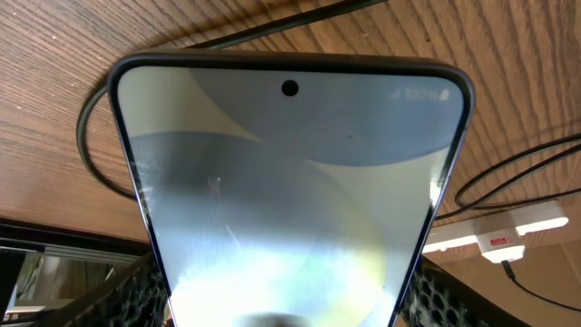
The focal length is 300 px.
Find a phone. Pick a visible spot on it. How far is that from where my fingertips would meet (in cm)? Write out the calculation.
Where the fingertips would meet: at (288, 268), depth ≈ 9.5 cm
Phone: at (291, 148), depth ≈ 6.5 cm
Ahead = object depth - fingertip depth = 6.5 - 9.5 = -3.0 cm
Right of the fingertips ≈ 0.1 cm
Down from the fingertips ≈ -3.7 cm
Straight-line distance = sqrt(ahead^2 + right^2 + down^2) = sqrt((-3.0)^2 + 0.1^2 + (-3.7)^2) = 4.8 cm
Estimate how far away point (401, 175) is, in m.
0.067
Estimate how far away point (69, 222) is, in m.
0.322
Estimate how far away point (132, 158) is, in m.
0.068
